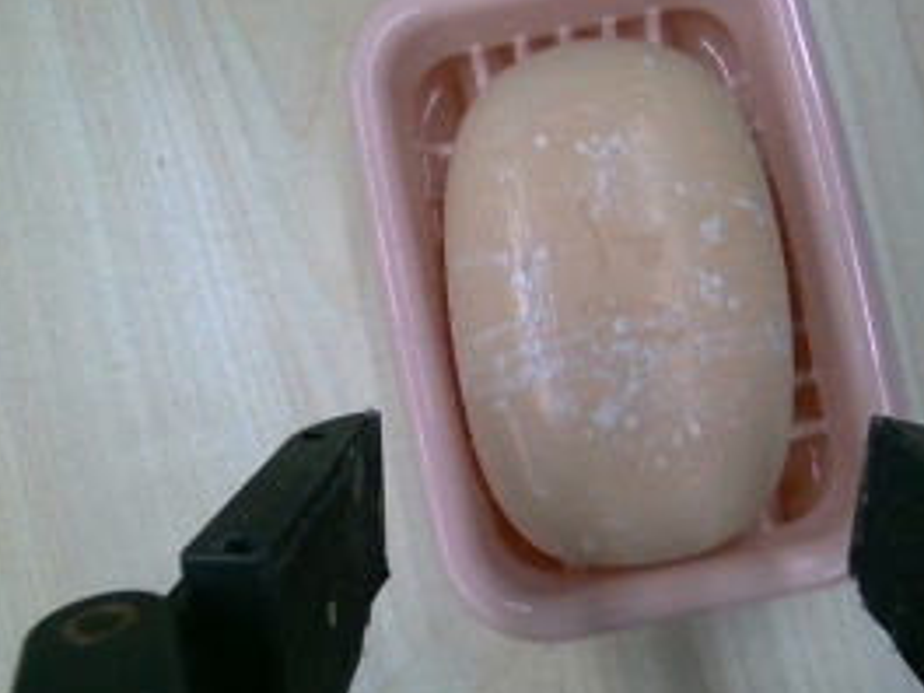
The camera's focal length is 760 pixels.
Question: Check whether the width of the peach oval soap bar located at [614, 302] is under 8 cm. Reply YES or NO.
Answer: YES.

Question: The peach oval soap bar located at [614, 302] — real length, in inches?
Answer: 3.5

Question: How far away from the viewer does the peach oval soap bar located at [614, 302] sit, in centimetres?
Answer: 12.2

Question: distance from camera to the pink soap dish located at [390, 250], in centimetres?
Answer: 13.5

